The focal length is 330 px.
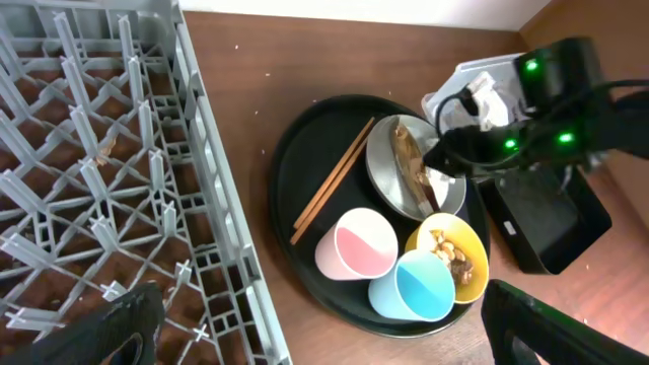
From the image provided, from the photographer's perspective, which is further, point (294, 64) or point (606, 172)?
point (606, 172)

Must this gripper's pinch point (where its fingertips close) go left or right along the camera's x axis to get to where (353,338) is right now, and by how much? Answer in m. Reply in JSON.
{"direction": "right", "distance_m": 0.034}

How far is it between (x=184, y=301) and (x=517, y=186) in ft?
1.993

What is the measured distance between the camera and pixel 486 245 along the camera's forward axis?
516mm

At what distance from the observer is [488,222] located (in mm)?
536

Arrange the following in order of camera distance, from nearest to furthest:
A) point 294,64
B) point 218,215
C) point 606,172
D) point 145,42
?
point 218,215 < point 145,42 < point 294,64 < point 606,172

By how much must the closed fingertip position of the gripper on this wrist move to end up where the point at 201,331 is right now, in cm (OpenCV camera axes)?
(-12.2, 11.2, 22.8)

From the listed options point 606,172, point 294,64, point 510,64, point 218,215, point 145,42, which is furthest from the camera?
point 606,172

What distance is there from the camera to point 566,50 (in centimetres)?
32.8

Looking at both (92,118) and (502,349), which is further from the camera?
(92,118)

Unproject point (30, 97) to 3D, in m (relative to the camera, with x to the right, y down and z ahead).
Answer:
(-0.318, -0.092, 0.351)

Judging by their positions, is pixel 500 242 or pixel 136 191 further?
pixel 500 242

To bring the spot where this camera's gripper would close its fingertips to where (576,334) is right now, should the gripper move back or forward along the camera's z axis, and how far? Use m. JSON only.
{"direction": "back", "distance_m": 0.032}

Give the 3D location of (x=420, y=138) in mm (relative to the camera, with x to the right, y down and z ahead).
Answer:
(160, -76, 556)

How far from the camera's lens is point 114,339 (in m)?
0.074

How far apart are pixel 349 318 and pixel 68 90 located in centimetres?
41.6

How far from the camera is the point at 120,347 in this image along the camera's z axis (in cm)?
7.8

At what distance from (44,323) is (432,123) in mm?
589

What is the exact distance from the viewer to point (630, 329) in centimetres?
61.0

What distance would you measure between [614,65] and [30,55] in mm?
1150

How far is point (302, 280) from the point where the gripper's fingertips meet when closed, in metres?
0.301

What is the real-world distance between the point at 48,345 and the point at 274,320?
22.9cm

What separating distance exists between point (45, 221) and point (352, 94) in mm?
421

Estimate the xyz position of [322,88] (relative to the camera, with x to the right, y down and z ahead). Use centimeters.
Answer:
(-0.5, -15.6, 54.4)

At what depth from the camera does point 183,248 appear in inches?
13.98

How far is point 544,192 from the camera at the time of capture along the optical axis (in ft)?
2.167

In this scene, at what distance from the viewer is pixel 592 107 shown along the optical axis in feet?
1.035
